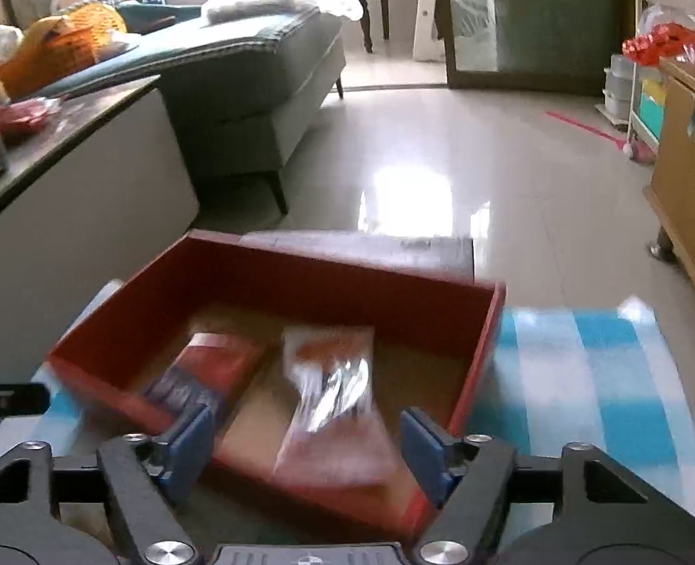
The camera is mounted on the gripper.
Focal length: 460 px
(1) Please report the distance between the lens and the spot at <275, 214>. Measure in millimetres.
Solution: 1058
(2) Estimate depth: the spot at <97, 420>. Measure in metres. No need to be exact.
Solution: 0.29
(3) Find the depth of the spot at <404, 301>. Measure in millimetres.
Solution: 339
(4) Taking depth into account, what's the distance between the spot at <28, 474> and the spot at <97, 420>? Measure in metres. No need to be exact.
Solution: 0.26
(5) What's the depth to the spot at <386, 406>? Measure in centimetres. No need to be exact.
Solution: 32
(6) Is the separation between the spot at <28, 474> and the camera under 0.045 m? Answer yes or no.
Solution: no
